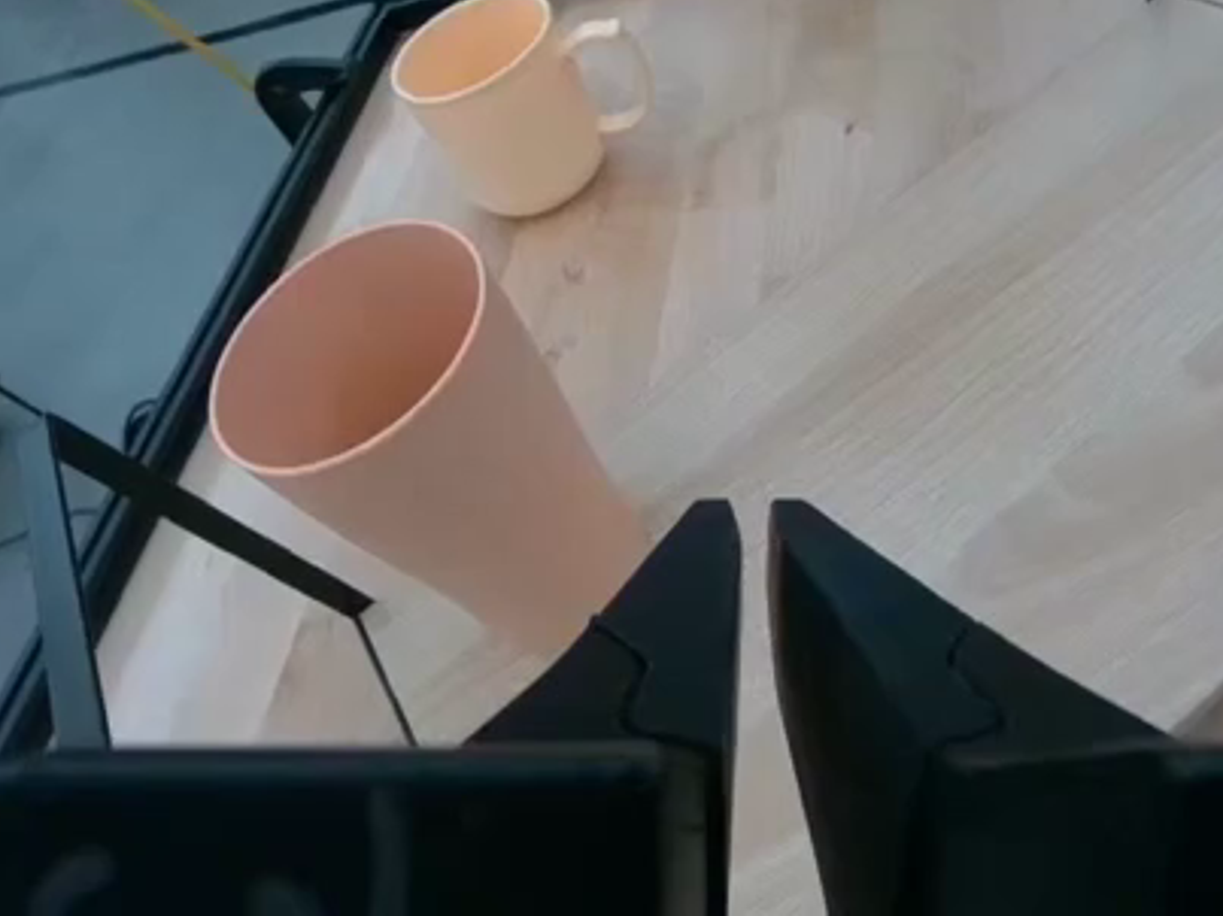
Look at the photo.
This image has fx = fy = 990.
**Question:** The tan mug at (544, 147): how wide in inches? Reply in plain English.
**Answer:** Close to 4.1 in.

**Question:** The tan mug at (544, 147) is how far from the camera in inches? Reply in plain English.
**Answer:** The depth is 19.2 in.

